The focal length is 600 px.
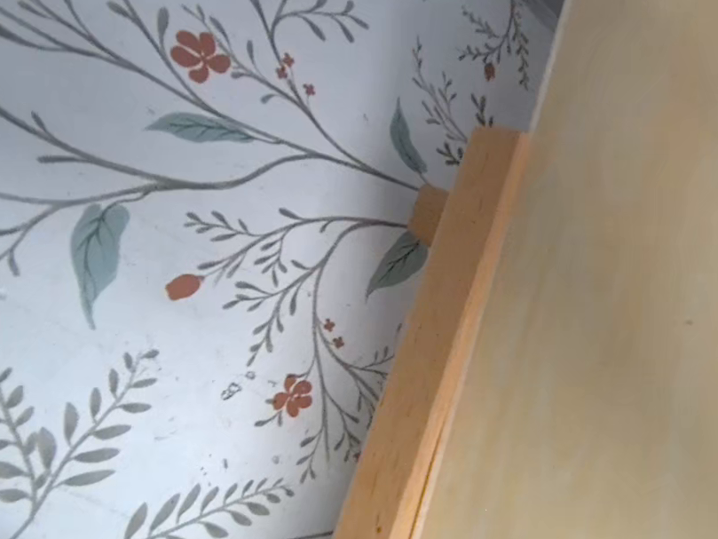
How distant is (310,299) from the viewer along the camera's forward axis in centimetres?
22.1

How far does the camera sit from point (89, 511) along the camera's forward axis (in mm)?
190

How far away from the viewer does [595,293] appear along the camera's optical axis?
0.15 m

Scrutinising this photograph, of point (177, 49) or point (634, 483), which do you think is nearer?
point (634, 483)

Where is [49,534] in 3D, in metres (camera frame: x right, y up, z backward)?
(-0.078, -0.067, -0.186)

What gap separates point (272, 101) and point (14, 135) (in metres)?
0.07

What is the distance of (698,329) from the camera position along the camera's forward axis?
13.6 centimetres

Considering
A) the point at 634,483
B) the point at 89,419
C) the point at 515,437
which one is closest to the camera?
the point at 634,483

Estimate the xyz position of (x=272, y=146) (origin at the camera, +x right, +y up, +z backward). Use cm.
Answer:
(-2.6, 3.9, -22.0)

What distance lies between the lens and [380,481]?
0.17 metres

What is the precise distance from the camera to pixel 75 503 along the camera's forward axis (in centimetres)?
18.9

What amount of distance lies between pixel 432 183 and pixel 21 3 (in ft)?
0.43

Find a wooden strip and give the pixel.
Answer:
(414, 443)

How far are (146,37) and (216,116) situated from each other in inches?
1.05

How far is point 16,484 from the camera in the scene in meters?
0.18

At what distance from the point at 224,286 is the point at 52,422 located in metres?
0.06

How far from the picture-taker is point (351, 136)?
9.12 inches

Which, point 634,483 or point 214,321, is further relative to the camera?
point 214,321
